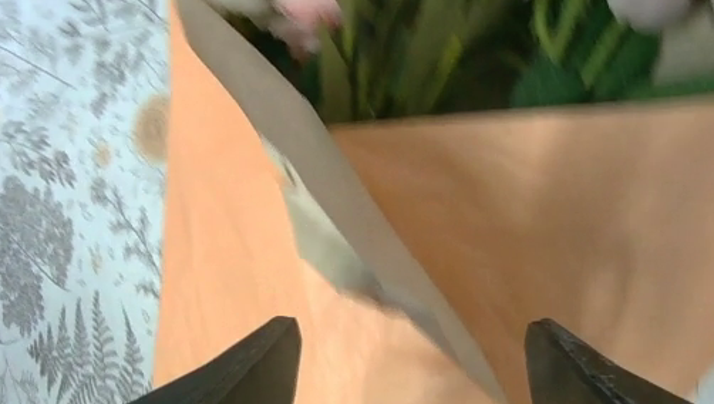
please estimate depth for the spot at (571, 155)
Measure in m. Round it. About 0.19m
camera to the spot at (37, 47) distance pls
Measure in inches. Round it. About 18in
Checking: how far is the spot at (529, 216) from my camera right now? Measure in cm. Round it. About 19cm
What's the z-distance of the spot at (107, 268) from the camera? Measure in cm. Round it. About 39cm
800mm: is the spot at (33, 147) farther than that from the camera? No
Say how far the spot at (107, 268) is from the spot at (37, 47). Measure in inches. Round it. About 7in
